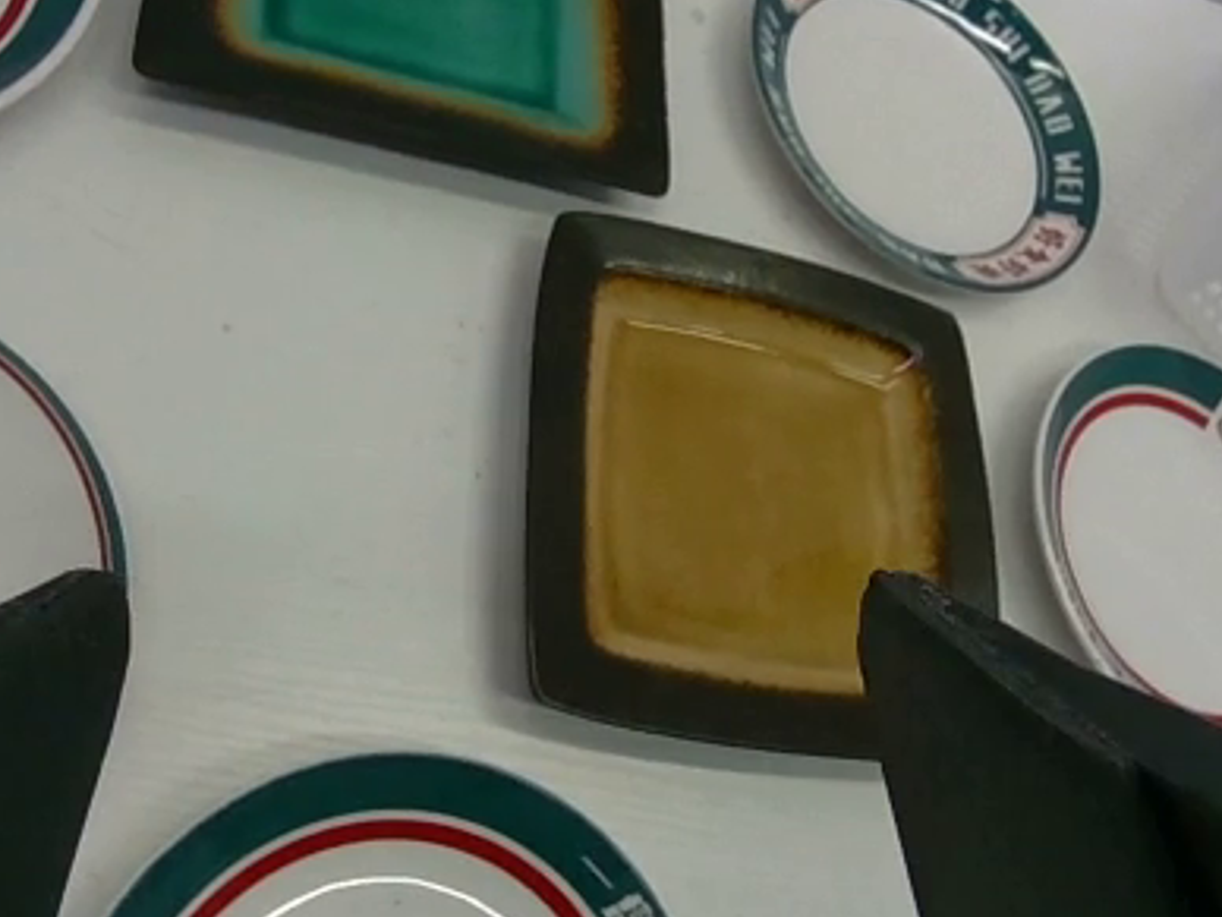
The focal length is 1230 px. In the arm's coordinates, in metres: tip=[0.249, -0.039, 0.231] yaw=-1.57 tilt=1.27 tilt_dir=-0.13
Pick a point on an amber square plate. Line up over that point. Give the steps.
Amber square plate: at (757, 442)
Spot straight below the gripper: (211, 794)
Gap right in the image: about 0.195 m
Gap up in the image: about 0.139 m
Image right, in the arm's axes = (cos(yaw), sin(yaw)) = (cos(-1.57), sin(-1.57)) = (0.001, -1.000)
Image up, in the arm's axes = (-sin(yaw), cos(yaw)) = (1.000, 0.001)
Move = gap right * image right + gap up * image up = 0.195 * (0.001, -1.000) + 0.139 * (1.000, 0.001) = (0.139, -0.195) m
Target = tip + move = (0.249, -0.039) + (0.139, -0.195) = (0.388, -0.234) m
Length of the move = sqrt(0.139^2 + (-0.195)^2) = 0.239 m
Already lined up (within 0.02 m)? 0.239 >= 0.02, so no
